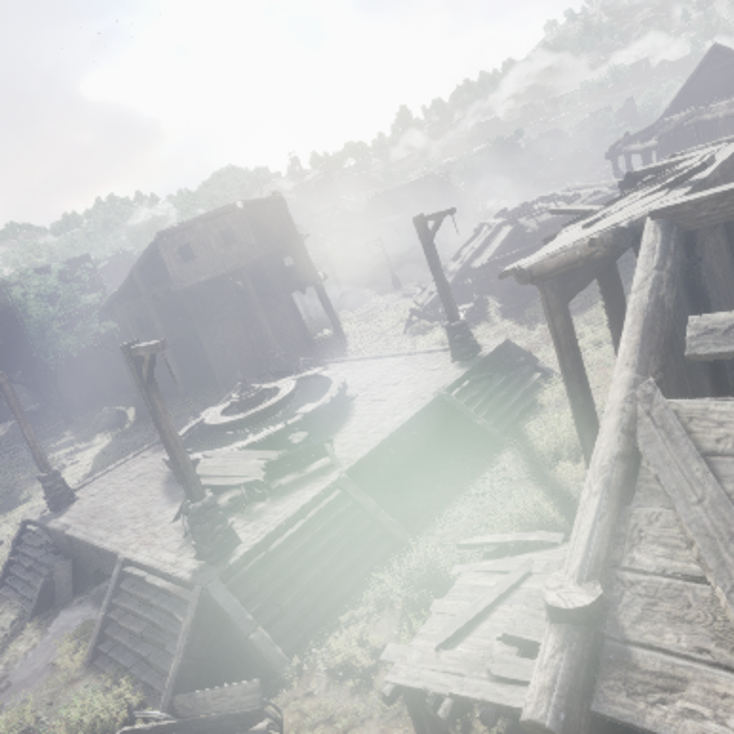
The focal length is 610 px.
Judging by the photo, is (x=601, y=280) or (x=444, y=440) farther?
(x=444, y=440)

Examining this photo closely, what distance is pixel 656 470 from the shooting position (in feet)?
20.1

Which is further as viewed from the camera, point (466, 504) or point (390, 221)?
point (390, 221)

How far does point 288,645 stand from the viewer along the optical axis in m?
11.8

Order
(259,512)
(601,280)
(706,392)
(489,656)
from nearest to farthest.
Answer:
1. (489,656)
2. (706,392)
3. (601,280)
4. (259,512)

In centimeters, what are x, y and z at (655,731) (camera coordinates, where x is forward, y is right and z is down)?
(509, 224, 280)

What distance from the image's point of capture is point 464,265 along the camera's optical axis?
33217 millimetres

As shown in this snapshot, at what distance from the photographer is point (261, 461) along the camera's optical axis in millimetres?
16201

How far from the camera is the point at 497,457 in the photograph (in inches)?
628

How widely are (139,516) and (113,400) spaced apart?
31.6m

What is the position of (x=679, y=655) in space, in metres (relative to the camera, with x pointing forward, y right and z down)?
(5.29, 2.55, 2.32)

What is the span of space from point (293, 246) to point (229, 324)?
228 inches

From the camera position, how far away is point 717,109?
3122cm

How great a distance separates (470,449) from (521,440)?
166 centimetres

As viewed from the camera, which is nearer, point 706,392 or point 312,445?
point 706,392

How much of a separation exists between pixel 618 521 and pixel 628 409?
129cm

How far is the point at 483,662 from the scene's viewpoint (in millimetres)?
7884

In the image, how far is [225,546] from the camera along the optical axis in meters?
13.0

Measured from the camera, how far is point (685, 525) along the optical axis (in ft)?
18.7

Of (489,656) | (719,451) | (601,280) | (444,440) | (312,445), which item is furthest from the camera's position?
(444,440)

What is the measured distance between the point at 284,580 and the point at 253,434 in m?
6.59

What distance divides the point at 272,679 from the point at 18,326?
35.0m

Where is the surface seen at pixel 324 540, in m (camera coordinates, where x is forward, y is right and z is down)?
(13.36, -0.92, 3.62)
